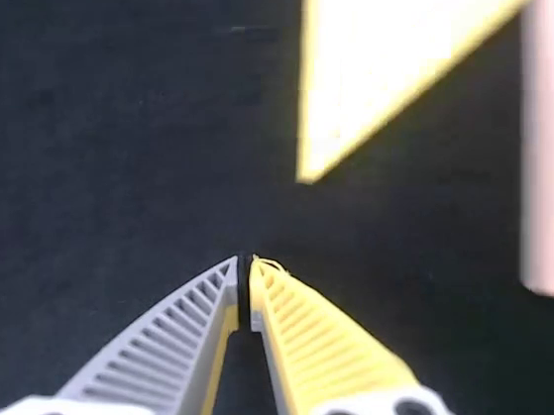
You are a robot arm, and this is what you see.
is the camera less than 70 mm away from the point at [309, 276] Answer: no
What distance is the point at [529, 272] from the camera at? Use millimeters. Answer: That's 140 mm.
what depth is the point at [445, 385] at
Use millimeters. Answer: 138 mm from the camera.
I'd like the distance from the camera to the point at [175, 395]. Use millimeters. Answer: Approximately 80 mm.
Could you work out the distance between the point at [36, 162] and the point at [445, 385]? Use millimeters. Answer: ~144 mm
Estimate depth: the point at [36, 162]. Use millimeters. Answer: 142 mm, roughly.
